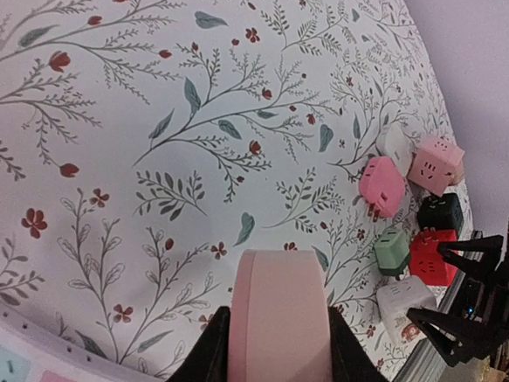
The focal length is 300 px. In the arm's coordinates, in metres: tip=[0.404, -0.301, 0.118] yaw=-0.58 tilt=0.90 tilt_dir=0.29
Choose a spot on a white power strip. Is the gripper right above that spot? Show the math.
White power strip: pixel (53, 364)
Going straight down, the gripper lands at: (167, 274)
Error right in the image ≈ -0.079 m
Error up in the image ≈ -0.047 m
Image right, in the arm's axes = (cos(yaw), sin(yaw)) = (cos(-0.58), sin(-0.58)) = (0.836, -0.548)
Image up, in the arm's axes = (-sin(yaw), cos(yaw)) = (0.548, 0.836)
Move = error right · image right + error up · image up = -0.079 · (0.836, -0.548) + (-0.047) · (0.548, 0.836) = (-0.092, 0.004) m
New position = tip + move = (0.404, -0.301) + (-0.092, 0.004) = (0.312, -0.297) m
Distance to move = √((-0.092)² + 0.004²) = 0.092 m
Lined up (within 0.02 m)? 0.092 ≥ 0.02, so no
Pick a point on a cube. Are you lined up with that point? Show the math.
Cube: pixel (398, 296)
Going straight down, the gripper lands at: (167, 274)
Error right in the image ≈ 0.241 m
Error up in the image ≈ -0.048 m
Image right, in the arm's axes = (cos(yaw), sin(yaw)) = (cos(-0.58), sin(-0.58)) = (0.836, -0.548)
Image up, in the arm's axes = (-sin(yaw), cos(yaw)) = (0.548, 0.836)
Move = error right · image right + error up · image up = 0.241 · (0.836, -0.548) + (-0.048) · (0.548, 0.836) = (0.175, -0.172) m
New position = tip + move = (0.404, -0.301) + (0.175, -0.172) = (0.579, -0.473) m
Distance to move = √(0.175² + (-0.172)²) = 0.245 m
Lined up (within 0.02 m)? 0.245 ≥ 0.02, so no
